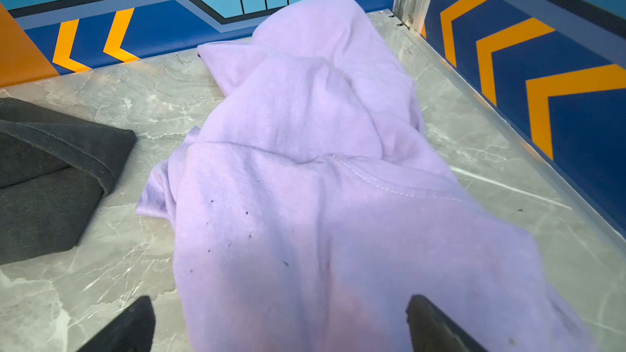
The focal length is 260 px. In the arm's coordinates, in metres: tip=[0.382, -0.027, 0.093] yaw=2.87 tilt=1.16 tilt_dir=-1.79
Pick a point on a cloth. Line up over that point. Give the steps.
Cloth: pixel (299, 178)
Going straight down, the gripper lands at: (290, 332)
Offset right in the picture ≈ 0.009 m
Offset up in the picture ≈ 0.075 m
Picture right, in the arm's axes = (cos(yaw), sin(yaw)) = (cos(2.87), sin(2.87)) = (-0.963, 0.268)
Picture up, in the arm's axes = (-sin(yaw), cos(yaw)) = (-0.268, -0.963)
Move = offset right · picture right + offset up · picture up = 0.009 · (-0.963, 0.268) + 0.075 · (-0.268, -0.963) = (-0.029, -0.070) m
Goal = tip + move = (0.382, -0.027) + (-0.029, -0.070) = (0.353, -0.097) m
Length of the move = √((-0.029)² + (-0.070)²) = 0.076 m
Lined up before the move (within 0.02 m)? 0.076 ≥ 0.02, so no
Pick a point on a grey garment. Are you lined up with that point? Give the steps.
Grey garment: pixel (15, 178)
Going straight down, the gripper lands at: (290, 332)
Offset right in the picture ≈ -0.202 m
Offset up in the picture ≈ 0.093 m
Picture right, in the arm's axes = (cos(yaw), sin(yaw)) = (cos(2.87), sin(2.87)) = (-0.963, 0.268)
Picture up, in the arm's axes = (-sin(yaw), cos(yaw)) = (-0.268, -0.963)
Move = offset right · picture right + offset up · picture up = -0.202 · (-0.963, 0.268) + 0.093 · (-0.268, -0.963) = (0.170, -0.144) m
Goal = tip + move = (0.382, -0.027) + (0.170, -0.144) = (0.552, -0.171) m
Length of the move = √(0.170² + (-0.144)²) = 0.223 m
Lined up (within 0.02 m)? 0.223 ≥ 0.02, so no
